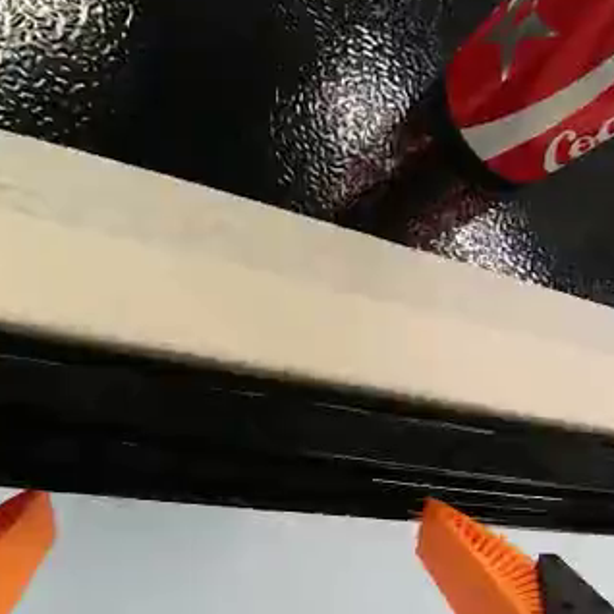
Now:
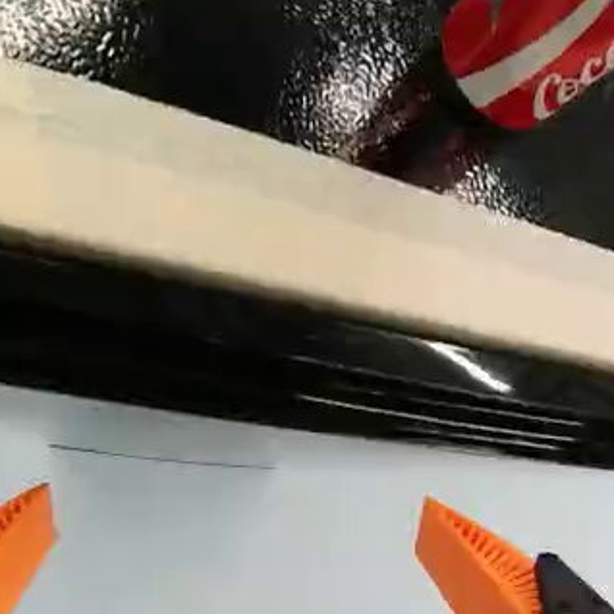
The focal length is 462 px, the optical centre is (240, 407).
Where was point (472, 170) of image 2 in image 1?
[475, 219]
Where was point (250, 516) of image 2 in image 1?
[242, 522]
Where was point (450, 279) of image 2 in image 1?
[442, 349]
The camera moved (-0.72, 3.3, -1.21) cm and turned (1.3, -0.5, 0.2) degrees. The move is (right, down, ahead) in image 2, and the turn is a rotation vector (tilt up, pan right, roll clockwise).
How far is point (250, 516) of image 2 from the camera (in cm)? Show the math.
Same point in image 1: (242, 522)
Lens distortion: small
Corrected for the turn = (242, 522) rotated by (-1.3, 0.5, -0.2) degrees = (246, 533)
Shift in y = 533 − 516 = 17 px
Pixels from centre = 533 − 407 = 126 px
Depth = (focal length × move down − pixels from centre × move ahead) ÷ shift = (462 × 3.3 − 126 × (-1.21)) ÷ 17 = (1524.6 − (-152.46)) ÷ 17 = 1677.06 ÷ 17 = 98.7 cm
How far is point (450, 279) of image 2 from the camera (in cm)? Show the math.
Same point in image 1: (442, 349)
Lens distortion: small
Corrected for the turn = (442, 349) rotated by (-1.3, 0.5, -0.2) degrees = (446, 359)
Shift in y = 359 − 279 = 80 px
Pixels from centre = 359 − 407 = -48 px
Depth = (focal length × move down − pixels from centre × move ahead) ÷ shift = (462 × 3.3 − (-48) × (-1.21)) ÷ 80 = (1524.6 − 58.08) ÷ 80 = 1466.52 ÷ 80 = 18.3 cm
